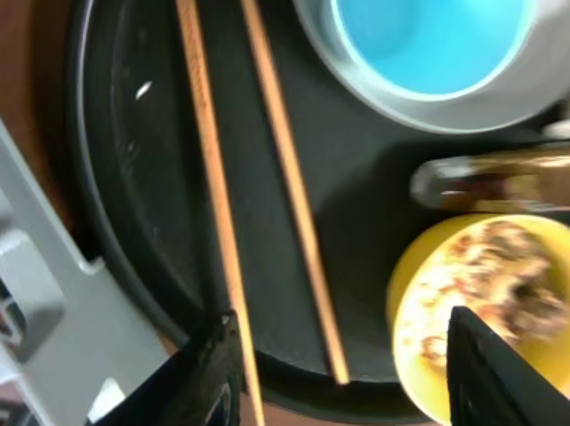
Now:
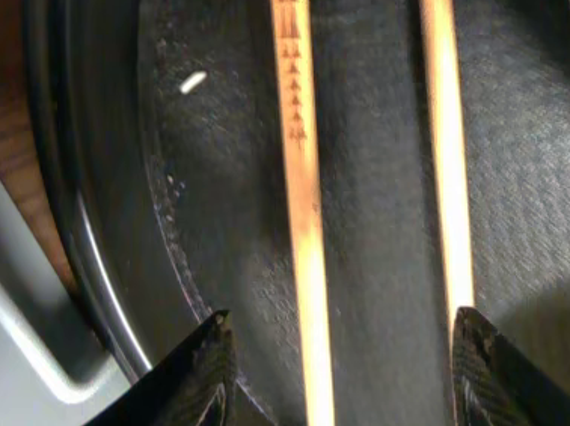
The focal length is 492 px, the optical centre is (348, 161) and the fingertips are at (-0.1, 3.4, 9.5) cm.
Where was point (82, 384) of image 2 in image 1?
[92, 264]
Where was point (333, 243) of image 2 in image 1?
[231, 195]
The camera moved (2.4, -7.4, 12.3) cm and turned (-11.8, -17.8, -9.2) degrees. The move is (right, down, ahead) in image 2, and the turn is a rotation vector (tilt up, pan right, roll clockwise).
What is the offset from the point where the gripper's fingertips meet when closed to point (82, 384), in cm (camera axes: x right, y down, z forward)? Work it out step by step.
Match in image 1: (92, 264)
Lens distortion: small
Without the rotation = (92, 264) rotated by (11.8, 17.8, 9.2) degrees = (262, 130)
Disparity in y = 130 − 384 = -254 px
Pixels from centre = 130 − 161 = -31 px
Depth = (focal length × move down − pixels from centre × move ahead) ÷ disparity = (492 × (-7.4) − (-31) × 12.3) ÷ (-254) = (-3640.8 − (-381.3)) ÷ (-254) = -3259.5 ÷ (-254) = 12.8 cm
Right of the camera = (x − centre x) × depth ÷ focal length = (82 − 348) × 12.8 ÷ 492 = -6.9 cm
Down from the camera = (y − centre y) × depth ÷ focal length = (384 − 161) × 12.8 ÷ 492 = 5.8 cm
From the fingertips = (right, down, depth) − fingertips = (-6.9, 5.8, 12.8) − (-0.1, 3.4, 9.5) = (-6.8, 2.4, 3.3) cm
Would the fingertips close on that exact spot? no
